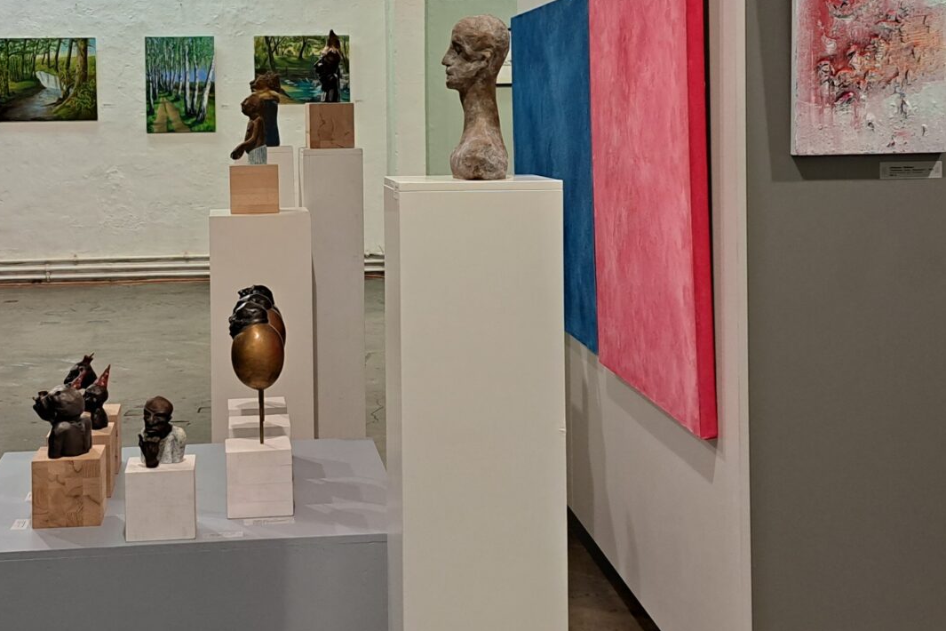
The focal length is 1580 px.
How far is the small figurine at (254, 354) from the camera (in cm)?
364.1
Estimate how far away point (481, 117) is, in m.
2.930
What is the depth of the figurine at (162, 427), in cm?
343.9
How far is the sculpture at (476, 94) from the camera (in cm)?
298.8
